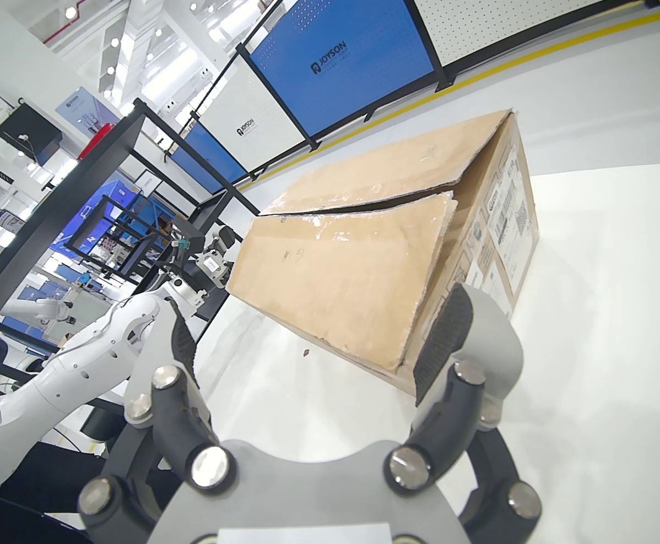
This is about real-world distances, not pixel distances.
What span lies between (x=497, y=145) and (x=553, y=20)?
223.4 cm

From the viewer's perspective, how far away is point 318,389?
0.39 metres

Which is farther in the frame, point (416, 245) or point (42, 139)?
point (42, 139)

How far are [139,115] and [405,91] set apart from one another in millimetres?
2125

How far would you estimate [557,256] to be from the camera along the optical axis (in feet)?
0.98

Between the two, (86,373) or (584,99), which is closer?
(86,373)

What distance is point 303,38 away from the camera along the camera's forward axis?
6.944 ft

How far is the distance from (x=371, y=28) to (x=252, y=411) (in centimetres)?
251.5

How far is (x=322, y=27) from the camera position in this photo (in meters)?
2.00

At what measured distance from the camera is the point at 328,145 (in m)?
2.81

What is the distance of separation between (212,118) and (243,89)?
713 mm

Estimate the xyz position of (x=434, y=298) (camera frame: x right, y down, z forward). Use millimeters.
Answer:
(68, 20, 179)

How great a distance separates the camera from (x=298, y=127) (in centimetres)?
287.1

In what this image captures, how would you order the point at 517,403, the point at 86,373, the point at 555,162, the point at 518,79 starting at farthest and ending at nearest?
the point at 518,79 → the point at 555,162 → the point at 86,373 → the point at 517,403

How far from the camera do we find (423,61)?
1.97 metres

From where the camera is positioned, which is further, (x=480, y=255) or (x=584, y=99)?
(x=584, y=99)

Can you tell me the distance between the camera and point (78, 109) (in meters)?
2.77

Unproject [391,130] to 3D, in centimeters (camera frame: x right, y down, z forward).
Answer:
(47.2, -109.8, 212.4)

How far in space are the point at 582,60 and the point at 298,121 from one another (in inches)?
91.40

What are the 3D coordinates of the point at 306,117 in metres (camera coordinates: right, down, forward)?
(-0.264, -1.577, 2.768)

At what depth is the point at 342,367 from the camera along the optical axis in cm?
38.2

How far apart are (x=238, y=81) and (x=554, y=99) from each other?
2.67m

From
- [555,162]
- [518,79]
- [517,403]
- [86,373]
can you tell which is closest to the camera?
[517,403]
